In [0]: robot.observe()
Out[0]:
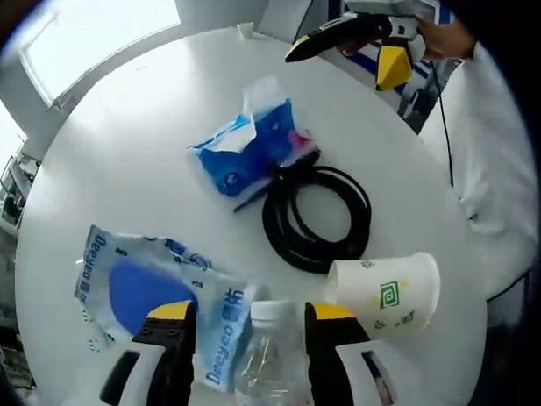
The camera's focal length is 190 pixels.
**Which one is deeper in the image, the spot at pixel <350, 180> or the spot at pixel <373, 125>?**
spot at pixel <373, 125>

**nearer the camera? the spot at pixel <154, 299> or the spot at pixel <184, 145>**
spot at pixel <154, 299>

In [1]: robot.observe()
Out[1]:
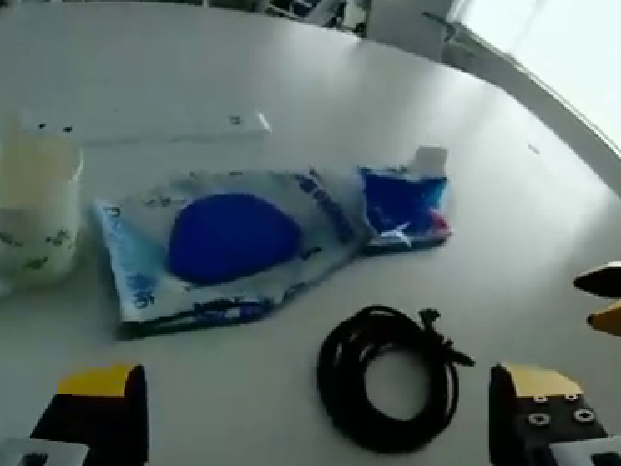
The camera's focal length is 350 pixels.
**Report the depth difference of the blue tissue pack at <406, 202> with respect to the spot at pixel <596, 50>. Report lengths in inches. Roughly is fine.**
-40

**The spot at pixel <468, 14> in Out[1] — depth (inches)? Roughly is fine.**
84

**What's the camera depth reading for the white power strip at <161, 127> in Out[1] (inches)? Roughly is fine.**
14

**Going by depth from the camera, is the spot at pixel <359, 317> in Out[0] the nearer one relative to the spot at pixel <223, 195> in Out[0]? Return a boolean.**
true

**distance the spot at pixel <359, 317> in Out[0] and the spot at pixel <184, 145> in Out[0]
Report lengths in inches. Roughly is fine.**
12

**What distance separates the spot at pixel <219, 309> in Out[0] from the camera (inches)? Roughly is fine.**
6

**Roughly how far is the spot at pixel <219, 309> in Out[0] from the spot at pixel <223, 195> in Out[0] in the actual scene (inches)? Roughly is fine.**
5

